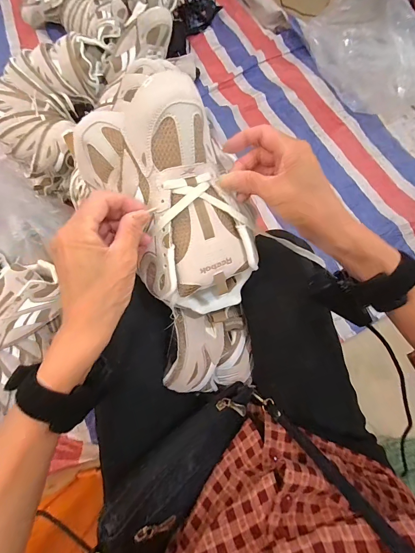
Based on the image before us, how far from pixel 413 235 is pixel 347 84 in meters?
0.55

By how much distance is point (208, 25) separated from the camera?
1.11 metres

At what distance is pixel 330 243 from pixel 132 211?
0.18 meters

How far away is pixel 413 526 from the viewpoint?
26.3 centimetres

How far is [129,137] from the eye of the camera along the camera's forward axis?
277 millimetres

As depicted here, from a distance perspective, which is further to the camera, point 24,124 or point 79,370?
point 24,124

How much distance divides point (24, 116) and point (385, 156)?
1.08 m

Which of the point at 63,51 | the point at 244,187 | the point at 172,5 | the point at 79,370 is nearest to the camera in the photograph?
the point at 79,370

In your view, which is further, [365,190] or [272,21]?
[272,21]

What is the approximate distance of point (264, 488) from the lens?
0.31 meters

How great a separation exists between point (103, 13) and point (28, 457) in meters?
1.26

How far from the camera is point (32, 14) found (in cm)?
102.4

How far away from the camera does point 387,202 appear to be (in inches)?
38.37

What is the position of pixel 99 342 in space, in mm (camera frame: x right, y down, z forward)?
(-82, 49, 240)

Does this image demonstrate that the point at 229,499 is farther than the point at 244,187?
Yes

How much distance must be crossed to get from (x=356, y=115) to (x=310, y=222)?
3.316 ft

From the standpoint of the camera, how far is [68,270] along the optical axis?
233 millimetres

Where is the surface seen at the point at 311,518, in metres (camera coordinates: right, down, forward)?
(0.098, 0.224, 0.307)

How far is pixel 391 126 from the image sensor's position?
100.2 centimetres

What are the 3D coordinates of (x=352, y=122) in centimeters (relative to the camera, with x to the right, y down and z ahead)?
(51.1, -54.7, 102.7)

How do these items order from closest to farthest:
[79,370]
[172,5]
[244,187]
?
1. [79,370]
2. [244,187]
3. [172,5]

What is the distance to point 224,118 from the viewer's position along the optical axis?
3.196ft

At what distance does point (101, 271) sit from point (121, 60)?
704 millimetres
